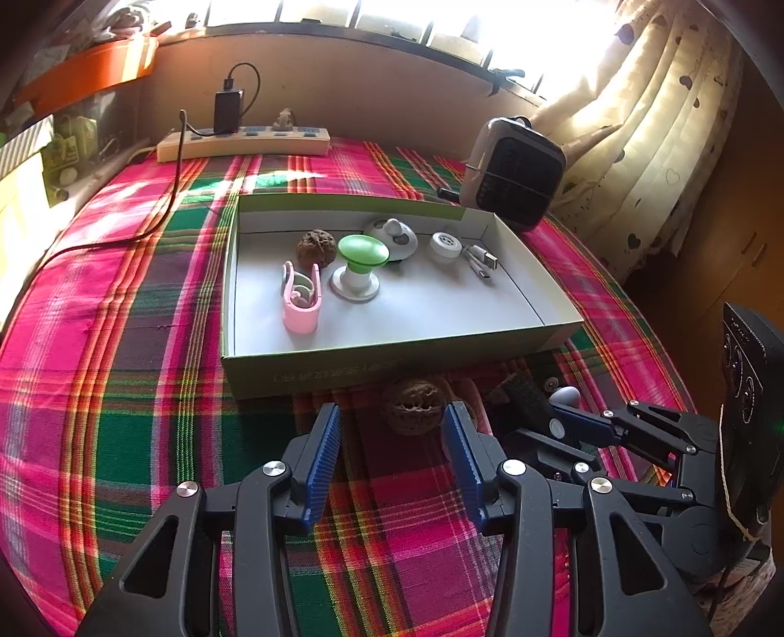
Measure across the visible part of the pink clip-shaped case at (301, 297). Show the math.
Actual size ≈ 2.2 cm
Edges: (282, 297), (321, 297)
Size in the image = 321 − 282 = 39 px
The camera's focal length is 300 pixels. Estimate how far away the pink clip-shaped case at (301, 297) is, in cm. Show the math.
Depth = focal length × actual size / size in the image = 300 × 2.2 / 39 = 16.9 cm
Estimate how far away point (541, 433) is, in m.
0.137
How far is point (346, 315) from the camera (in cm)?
18.4
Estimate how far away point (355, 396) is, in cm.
15.3
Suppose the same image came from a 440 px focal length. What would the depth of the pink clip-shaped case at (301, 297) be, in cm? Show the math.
Depth = focal length × actual size / size in the image = 440 × 2.2 / 39 = 24.8 cm
